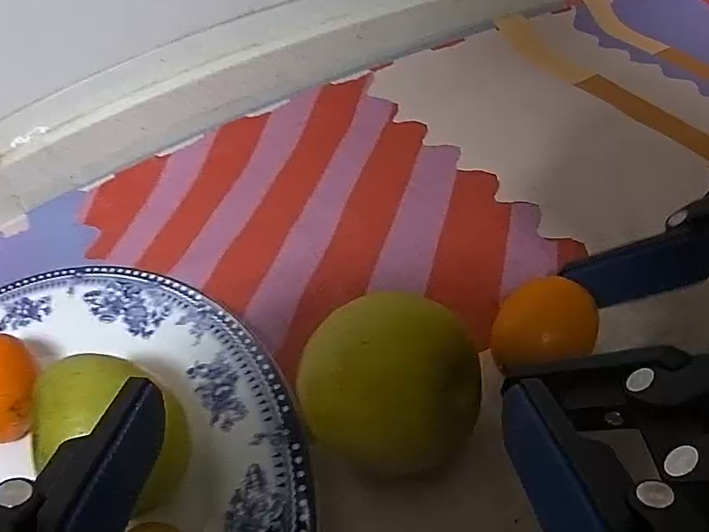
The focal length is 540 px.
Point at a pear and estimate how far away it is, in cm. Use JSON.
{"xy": [390, 381], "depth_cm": 12.1}
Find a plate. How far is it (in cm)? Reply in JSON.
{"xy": [269, 491], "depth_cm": 13.5}
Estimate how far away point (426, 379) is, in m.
0.122
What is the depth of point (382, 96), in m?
0.293
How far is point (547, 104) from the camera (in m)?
0.272
